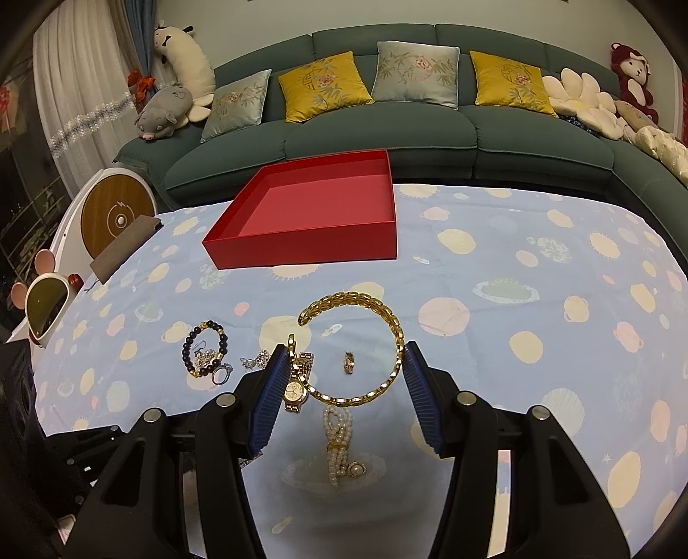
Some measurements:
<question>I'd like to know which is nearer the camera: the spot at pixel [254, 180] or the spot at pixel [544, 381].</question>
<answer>Between the spot at pixel [254, 180] and the spot at pixel [544, 381], the one closer to the camera is the spot at pixel [544, 381].</answer>
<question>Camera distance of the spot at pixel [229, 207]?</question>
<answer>The estimated depth of the spot at pixel [229, 207] from the camera is 0.361 m.</answer>
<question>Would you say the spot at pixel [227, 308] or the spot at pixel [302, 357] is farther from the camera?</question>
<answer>Between the spot at pixel [227, 308] and the spot at pixel [302, 357], the object deeper in the scene is the spot at pixel [227, 308].</answer>
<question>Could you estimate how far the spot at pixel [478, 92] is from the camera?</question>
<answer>The camera sees the spot at pixel [478, 92] at a depth of 0.900 m.</answer>
